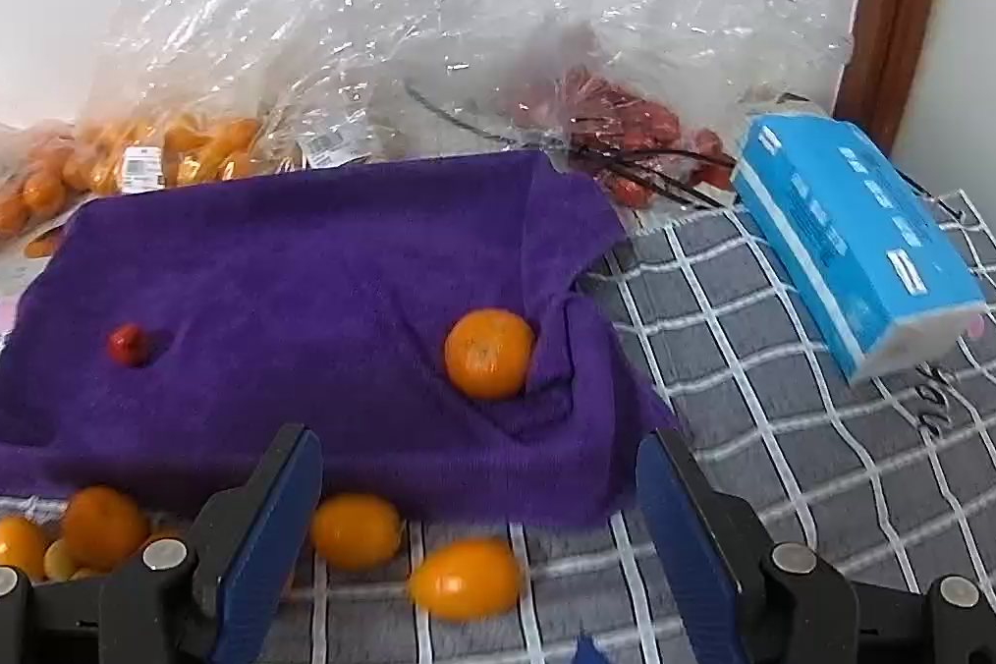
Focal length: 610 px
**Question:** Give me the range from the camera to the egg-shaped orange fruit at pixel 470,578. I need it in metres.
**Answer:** I'd estimate 0.20 m.

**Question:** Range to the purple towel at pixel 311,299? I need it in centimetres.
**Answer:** 34 cm from the camera.

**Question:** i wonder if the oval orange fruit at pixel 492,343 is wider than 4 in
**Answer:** No

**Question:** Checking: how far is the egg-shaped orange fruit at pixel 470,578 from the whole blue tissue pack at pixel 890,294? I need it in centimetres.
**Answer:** approx 22 cm

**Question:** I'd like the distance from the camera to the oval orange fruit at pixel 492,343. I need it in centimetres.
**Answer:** It's 27 cm away.

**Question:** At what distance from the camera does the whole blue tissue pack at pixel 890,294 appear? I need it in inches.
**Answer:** The whole blue tissue pack at pixel 890,294 sits about 9 in away.

